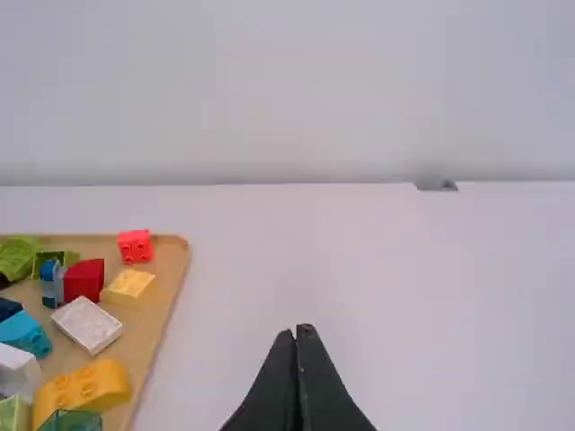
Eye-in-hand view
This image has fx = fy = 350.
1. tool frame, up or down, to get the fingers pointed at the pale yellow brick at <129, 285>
In the end effector's frame, pointing straight at the pale yellow brick at <129, 285> requires the gripper to move down.
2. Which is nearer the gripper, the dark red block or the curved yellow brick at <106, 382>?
It would be the curved yellow brick.
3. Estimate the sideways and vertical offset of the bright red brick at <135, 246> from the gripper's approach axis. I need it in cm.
The sideways and vertical offset from the gripper's axis to the bright red brick at <135, 246> is 17.7 cm left and 12.5 cm down.
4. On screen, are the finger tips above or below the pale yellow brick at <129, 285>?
In the image, the finger tips are below the pale yellow brick at <129, 285>.
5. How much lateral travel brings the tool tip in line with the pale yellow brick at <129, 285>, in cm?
Roughly 16.1 cm left for the pale yellow brick at <129, 285>.
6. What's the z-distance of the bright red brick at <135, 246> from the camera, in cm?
That's 38.6 cm.
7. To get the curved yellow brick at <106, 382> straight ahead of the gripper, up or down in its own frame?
In the tool frame, the vertical direction toward the curved yellow brick at <106, 382> is down.
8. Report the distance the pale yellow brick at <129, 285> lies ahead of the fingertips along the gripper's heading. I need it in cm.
About 20.5 cm.
